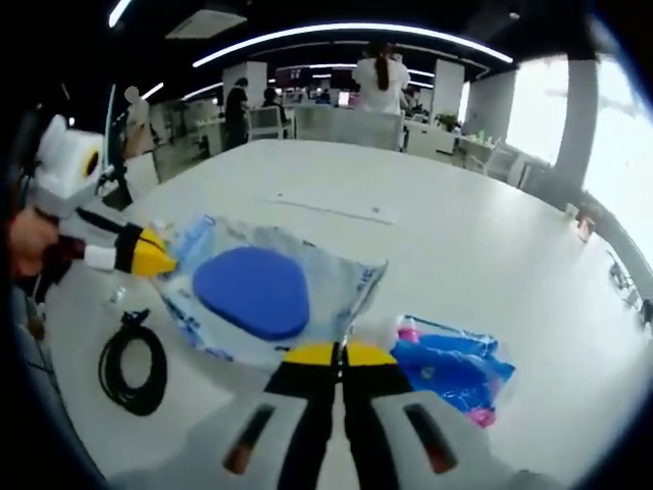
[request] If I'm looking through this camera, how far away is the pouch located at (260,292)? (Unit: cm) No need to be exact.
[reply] about 16 cm
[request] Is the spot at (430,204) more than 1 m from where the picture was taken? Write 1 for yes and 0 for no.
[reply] 0
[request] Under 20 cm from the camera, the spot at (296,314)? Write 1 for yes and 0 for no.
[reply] 1
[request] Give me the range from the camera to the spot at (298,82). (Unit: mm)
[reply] about 2619 mm
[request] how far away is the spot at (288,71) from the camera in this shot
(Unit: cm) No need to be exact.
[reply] about 251 cm
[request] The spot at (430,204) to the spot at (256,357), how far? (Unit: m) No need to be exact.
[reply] about 0.44 m
